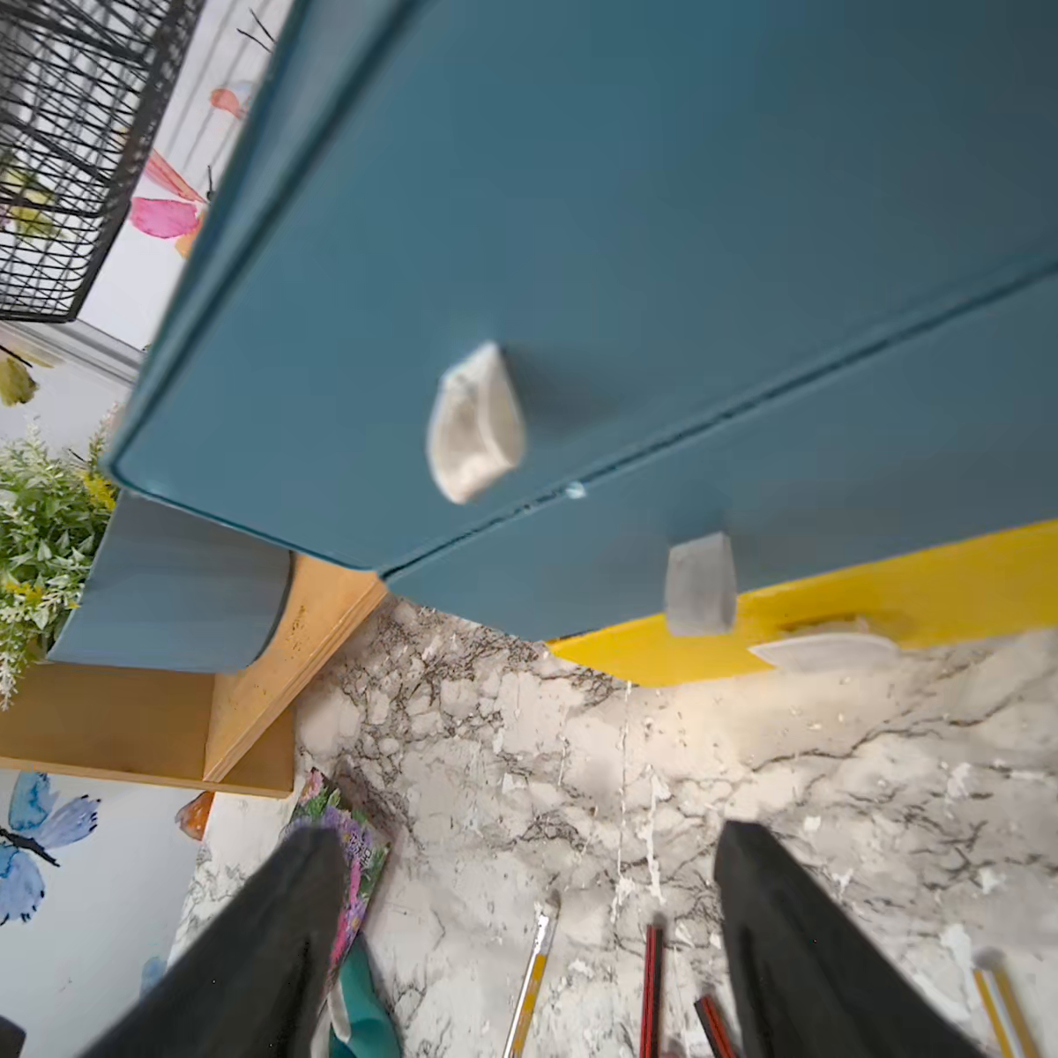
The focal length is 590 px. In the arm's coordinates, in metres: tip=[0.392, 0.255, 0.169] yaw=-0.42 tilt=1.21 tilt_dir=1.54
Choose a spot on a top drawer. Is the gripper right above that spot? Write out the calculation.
Top drawer: pixel (674, 196)
Where the gripper would land: (871, 909)
Offset right in the picture ≈ 0.063 m, ignoring height (the point only appears left of the landing spot because of the viewpoint)
Offset up in the picture ≈ 0.059 m
Picture right, in the arm's axes = (cos(yaw), sin(yaw)) = (cos(-0.42), sin(-0.42)) = (0.913, -0.408)
Picture up, in the arm's axes = (-sin(yaw), cos(yaw)) = (0.408, 0.913)
Move = offset right × picture right + offset up × picture up = 0.063 × (0.913, -0.408) + 0.059 × (0.408, 0.913) = (0.082, 0.028) m
New position = tip + move = (0.392, 0.255) + (0.082, 0.028) = (0.474, 0.283) m
Distance to move = √(0.082² + 0.028²) = 0.087 m
Lined up (within 0.02 m)? 0.087 ≥ 0.02, so no
